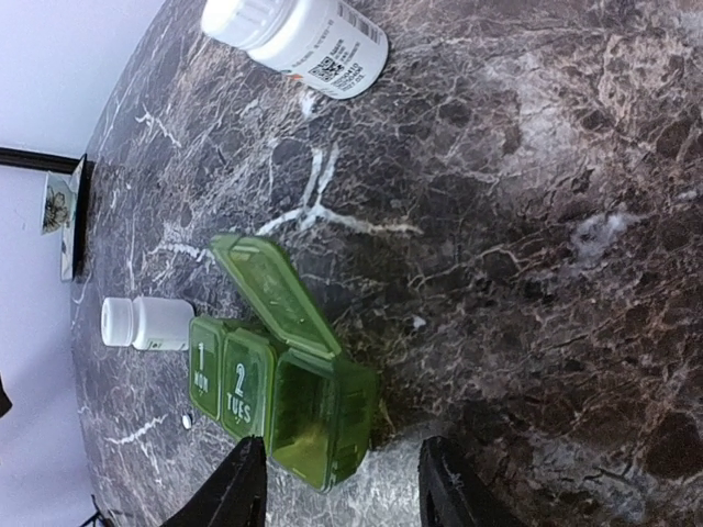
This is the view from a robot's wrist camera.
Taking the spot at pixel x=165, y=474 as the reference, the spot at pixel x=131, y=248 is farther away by 6.4 cm.
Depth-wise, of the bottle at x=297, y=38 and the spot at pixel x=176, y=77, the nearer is the bottle at x=297, y=38.
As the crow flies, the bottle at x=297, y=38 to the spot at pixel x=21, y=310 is 79.0 cm.
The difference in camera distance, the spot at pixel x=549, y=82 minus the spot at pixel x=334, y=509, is -4.0 cm.
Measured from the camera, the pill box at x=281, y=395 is 11.2 cm away.
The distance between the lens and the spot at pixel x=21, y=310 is 55.8 cm.
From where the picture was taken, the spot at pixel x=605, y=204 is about 7.3 cm away.
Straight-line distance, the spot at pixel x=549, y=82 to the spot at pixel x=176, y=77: 28.7 cm.
